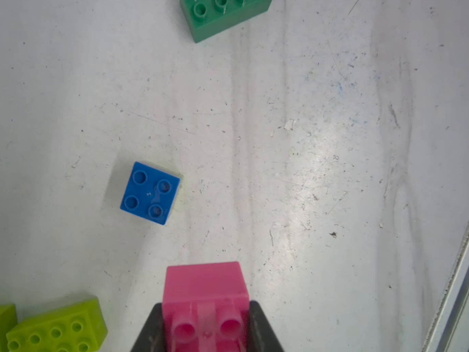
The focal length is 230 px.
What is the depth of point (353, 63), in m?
0.19
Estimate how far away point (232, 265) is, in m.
0.10
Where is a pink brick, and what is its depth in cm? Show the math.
Location: (206, 293)
Edges: (165, 322), (247, 316)
Span in the image = sqrt((247 - 165)**2 + (322 - 316)**2) = 82 px
Physical span ~ 2.9 cm
Depth = focal length * physical span / span in the image = 230 * 2.9 / 82 = 8.1 cm
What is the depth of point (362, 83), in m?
0.19
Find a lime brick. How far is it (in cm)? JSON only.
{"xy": [65, 333], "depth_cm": 17.3}
